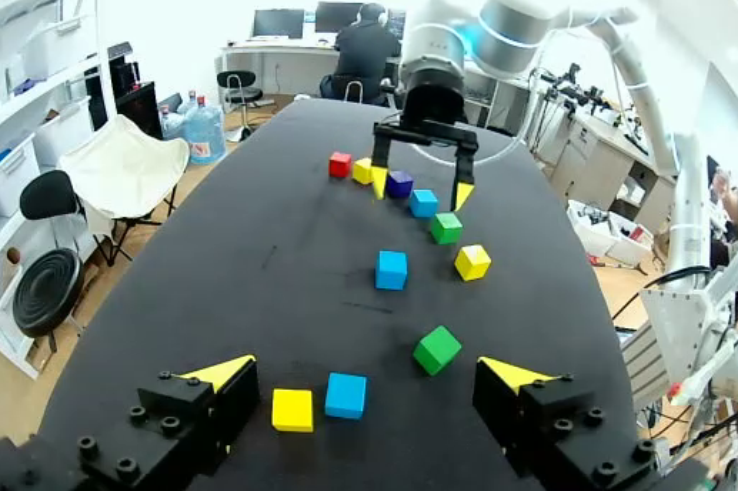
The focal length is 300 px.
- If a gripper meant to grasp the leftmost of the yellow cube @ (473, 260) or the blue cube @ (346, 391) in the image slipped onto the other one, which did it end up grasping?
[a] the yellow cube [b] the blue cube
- a
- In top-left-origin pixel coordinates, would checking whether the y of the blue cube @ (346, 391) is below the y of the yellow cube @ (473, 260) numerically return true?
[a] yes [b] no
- b
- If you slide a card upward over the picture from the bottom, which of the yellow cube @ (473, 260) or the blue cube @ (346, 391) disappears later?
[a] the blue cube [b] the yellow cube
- b
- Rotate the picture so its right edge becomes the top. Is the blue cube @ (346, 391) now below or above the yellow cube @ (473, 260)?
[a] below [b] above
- a
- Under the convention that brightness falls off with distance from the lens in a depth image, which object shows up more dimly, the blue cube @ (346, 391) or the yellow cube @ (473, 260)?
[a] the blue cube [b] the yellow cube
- b
